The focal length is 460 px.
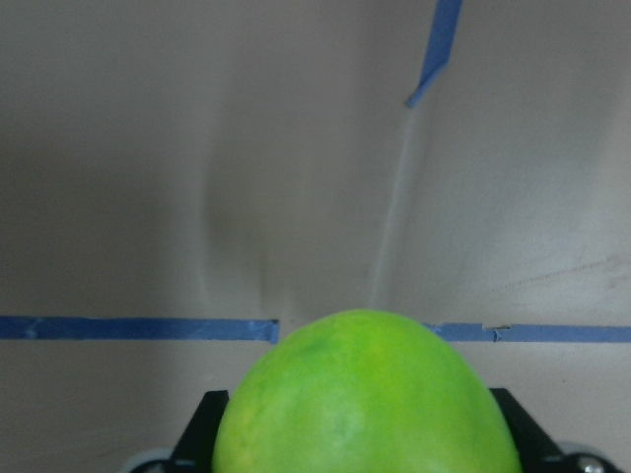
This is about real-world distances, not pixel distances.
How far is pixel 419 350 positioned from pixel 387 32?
0.113 m

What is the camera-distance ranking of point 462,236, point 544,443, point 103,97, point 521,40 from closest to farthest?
point 544,443
point 103,97
point 521,40
point 462,236

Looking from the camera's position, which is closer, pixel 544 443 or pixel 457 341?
pixel 544 443

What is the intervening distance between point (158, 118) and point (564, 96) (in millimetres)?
161

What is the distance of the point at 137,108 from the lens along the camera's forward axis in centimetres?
15.6

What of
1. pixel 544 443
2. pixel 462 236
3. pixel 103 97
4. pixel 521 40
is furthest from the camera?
pixel 462 236

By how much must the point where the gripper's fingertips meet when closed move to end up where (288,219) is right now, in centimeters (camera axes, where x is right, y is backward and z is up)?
(-2.4, -2.0, 6.5)

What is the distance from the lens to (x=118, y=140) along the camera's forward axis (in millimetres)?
158

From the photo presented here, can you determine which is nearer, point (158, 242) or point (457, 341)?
point (158, 242)

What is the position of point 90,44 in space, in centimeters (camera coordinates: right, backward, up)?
(-7.4, -14.8, 6.3)

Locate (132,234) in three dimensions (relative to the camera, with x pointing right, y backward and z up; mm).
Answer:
(-69, -170, 2)

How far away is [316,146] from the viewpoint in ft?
0.570

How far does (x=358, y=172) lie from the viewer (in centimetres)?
18.1

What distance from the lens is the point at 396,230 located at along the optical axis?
19.2 cm

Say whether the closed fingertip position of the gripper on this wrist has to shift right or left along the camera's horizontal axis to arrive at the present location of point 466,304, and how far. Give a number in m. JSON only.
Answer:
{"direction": "right", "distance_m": 0.057}

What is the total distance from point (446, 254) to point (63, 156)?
15.4cm

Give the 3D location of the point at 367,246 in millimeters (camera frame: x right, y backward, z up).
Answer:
(21, -192, -4)

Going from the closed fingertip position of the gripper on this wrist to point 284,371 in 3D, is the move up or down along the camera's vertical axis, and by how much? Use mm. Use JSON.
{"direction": "up", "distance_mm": 21}

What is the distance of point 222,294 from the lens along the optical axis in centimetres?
18.5

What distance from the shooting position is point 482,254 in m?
0.205

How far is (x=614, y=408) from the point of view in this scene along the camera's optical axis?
0.852 ft

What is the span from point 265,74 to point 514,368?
0.607 ft

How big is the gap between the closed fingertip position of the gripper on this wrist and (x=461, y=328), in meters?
0.081

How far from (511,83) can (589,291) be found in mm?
114

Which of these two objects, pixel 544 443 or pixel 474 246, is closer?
pixel 544 443

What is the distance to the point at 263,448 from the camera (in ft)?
0.361

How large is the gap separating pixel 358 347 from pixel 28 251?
4.85 inches
